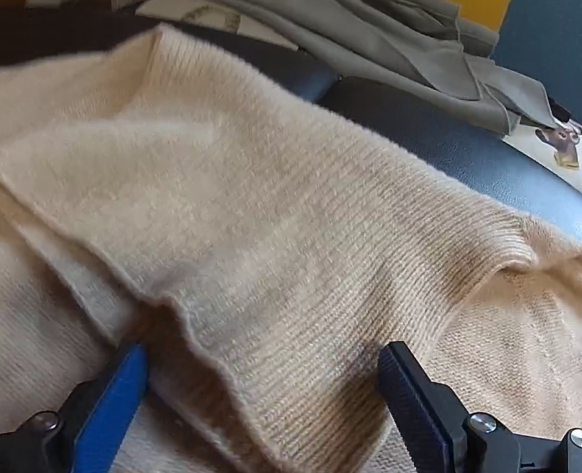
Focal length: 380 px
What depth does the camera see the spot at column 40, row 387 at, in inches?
It's 3.8 inches away.
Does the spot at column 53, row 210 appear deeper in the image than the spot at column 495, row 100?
no
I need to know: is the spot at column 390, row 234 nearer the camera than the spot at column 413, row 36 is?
yes
